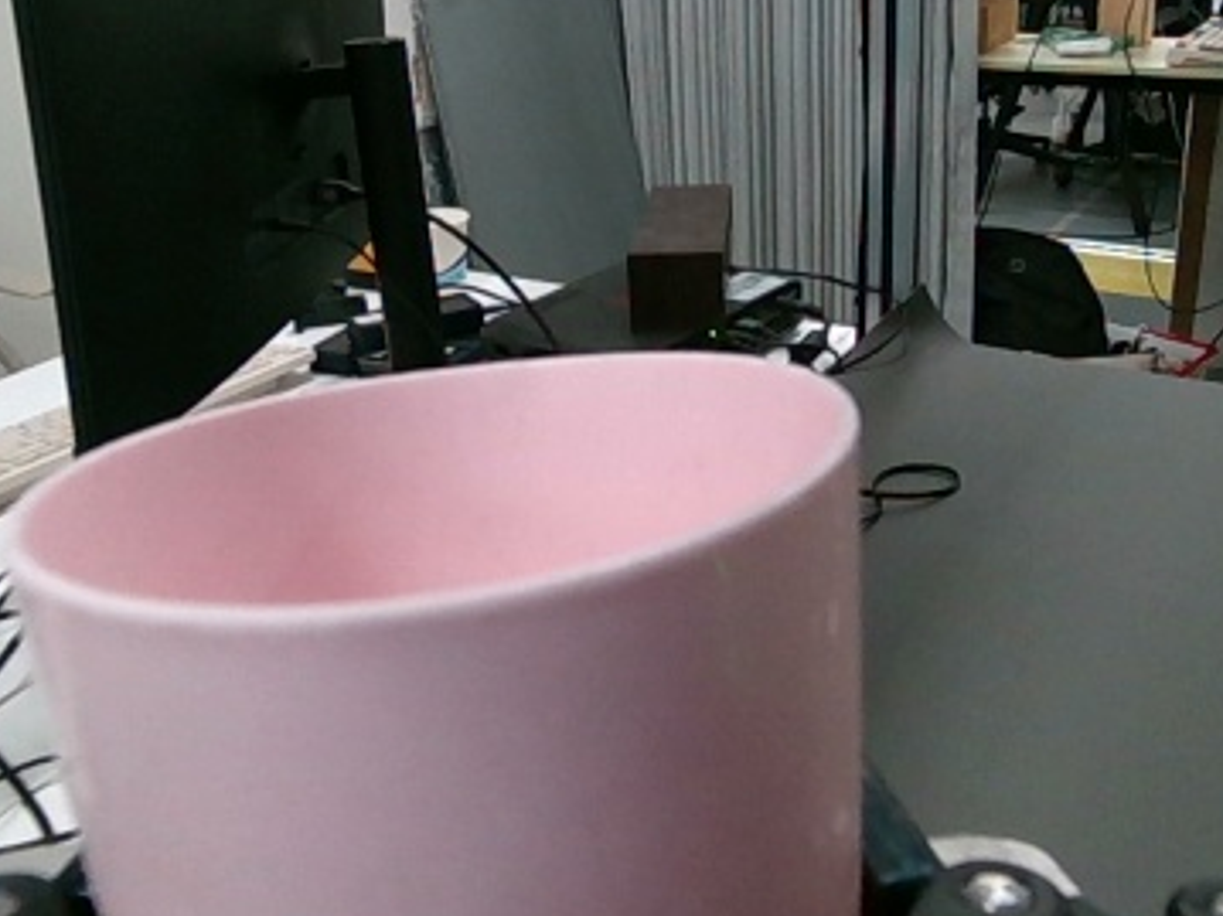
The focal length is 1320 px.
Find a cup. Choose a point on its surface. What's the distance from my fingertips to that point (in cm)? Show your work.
Where the fingertips would meet: pixel (534, 812), depth ≈ 16.4 cm
Cup: pixel (451, 672), depth ≈ 8.3 cm
Ahead = object depth − fingertip depth = 8.3 − 16.4 = -8.1 cm
Right of the fingertips ≈ 0.0 cm
Down from the fingertips ≈ -4.0 cm
Total distance = √(ahead² + right² + down²) = √((-8.1)² + 0.0² + (-4.0)²) = 9.0 cm
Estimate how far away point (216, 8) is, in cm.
78.6
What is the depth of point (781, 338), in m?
1.162
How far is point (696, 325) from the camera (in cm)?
112.6
